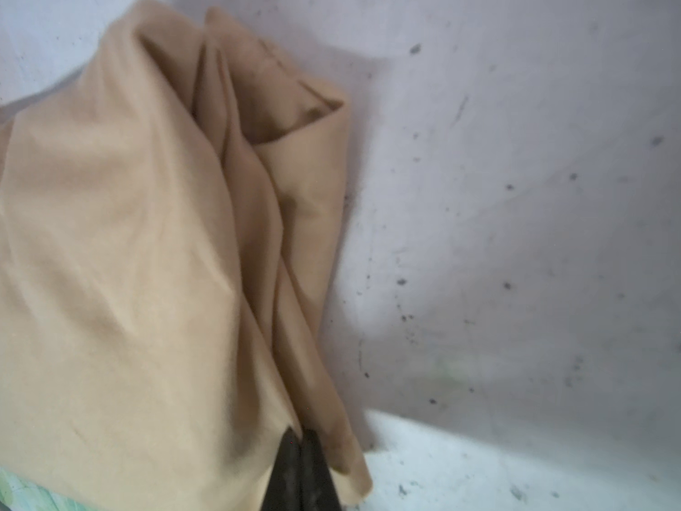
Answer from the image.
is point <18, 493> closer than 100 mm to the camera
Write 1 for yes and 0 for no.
0

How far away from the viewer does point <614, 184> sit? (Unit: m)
0.07 m

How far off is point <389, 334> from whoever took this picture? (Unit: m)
0.09 m

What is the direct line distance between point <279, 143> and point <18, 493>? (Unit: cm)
45 cm

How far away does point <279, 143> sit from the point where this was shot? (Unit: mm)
76 mm

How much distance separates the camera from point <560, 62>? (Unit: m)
0.07 m

